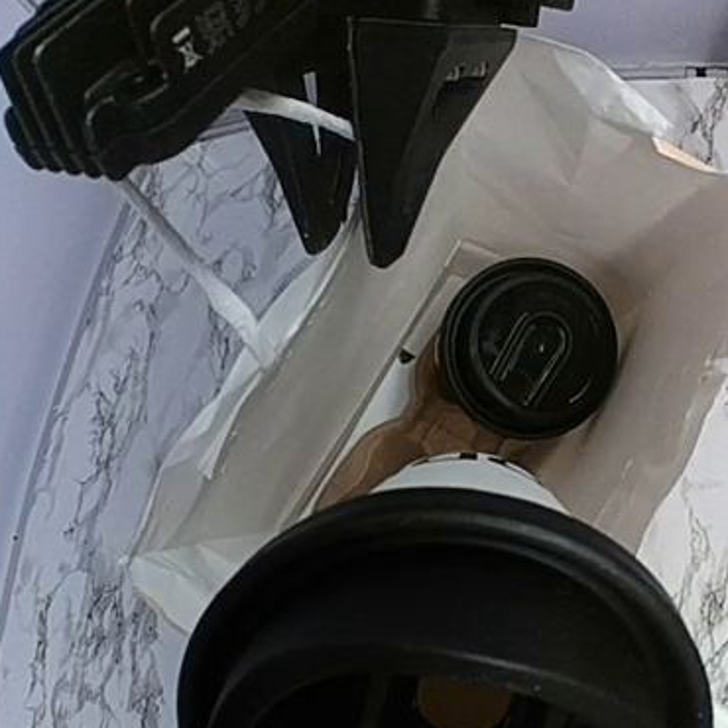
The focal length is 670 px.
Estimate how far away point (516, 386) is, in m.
0.287
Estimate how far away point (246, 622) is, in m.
0.089
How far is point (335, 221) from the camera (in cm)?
19.5
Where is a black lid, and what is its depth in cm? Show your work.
Pixel: (514, 382)
Edges: (527, 258), (527, 437)
Size in pixels = 437 - 258 = 179 px
Real size ≈ 7.8 cm
Depth = focal length · real size / size in pixels = 670 · 7.8 / 179 = 29.2 cm
